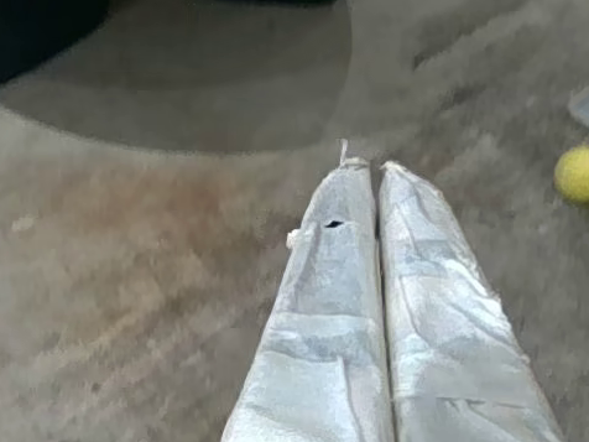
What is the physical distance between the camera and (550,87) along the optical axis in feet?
3.615

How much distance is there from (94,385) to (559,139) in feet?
2.140

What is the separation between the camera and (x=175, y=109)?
3.556ft

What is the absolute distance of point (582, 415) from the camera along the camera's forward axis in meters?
0.787

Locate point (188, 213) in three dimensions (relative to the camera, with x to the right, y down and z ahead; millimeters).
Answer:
(-129, -8, 965)

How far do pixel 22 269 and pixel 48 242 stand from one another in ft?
0.150

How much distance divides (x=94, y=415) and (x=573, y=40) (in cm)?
84.9

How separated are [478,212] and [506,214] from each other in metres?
0.034

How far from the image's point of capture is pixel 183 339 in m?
0.849

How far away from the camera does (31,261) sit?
921mm

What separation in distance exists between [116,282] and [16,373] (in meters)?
0.145

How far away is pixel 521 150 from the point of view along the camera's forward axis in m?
1.024

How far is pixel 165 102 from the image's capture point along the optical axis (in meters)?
1.095

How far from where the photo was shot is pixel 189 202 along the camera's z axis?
97.7cm

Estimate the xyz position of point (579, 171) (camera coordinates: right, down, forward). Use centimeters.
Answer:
(33.1, -5.7, 93.2)

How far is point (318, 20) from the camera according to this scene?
1211 millimetres

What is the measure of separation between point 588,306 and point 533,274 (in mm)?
67

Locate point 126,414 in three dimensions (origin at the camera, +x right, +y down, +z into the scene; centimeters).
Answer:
(-16.9, 19.4, 79.4)
